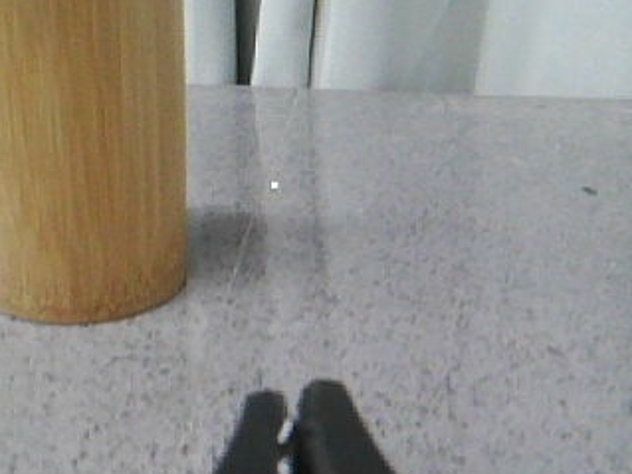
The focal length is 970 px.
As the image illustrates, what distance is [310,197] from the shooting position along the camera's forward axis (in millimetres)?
488

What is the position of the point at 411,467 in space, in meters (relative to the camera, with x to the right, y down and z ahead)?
(0.027, 0.066, 0.286)

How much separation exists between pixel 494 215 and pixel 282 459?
388mm

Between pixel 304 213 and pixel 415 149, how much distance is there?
0.394ft

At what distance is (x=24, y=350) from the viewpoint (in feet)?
1.109

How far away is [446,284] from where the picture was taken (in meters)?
0.397

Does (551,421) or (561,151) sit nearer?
(551,421)

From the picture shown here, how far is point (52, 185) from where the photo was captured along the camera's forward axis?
33.4 centimetres

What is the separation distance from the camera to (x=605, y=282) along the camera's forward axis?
40.3 cm

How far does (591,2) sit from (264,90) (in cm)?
23.1

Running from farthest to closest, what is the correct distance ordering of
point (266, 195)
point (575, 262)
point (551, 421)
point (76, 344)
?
1. point (266, 195)
2. point (575, 262)
3. point (76, 344)
4. point (551, 421)

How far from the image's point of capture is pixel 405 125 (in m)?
0.602

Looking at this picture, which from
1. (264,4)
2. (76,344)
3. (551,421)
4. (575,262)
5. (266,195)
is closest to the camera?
(551,421)

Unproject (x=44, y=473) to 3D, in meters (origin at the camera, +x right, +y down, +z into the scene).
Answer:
(-0.077, 0.066, 0.278)

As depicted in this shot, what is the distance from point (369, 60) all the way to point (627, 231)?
277 mm

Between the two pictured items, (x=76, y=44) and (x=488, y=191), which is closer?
(x=76, y=44)

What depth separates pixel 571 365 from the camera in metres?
0.342

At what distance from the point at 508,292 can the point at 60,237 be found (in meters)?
0.176

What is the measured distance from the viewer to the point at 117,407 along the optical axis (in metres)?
0.308

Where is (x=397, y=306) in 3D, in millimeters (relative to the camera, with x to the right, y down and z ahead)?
(31, 27, 378)

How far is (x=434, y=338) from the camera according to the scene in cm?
35.7

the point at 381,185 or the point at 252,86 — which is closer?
the point at 381,185

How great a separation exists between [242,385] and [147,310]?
63 mm
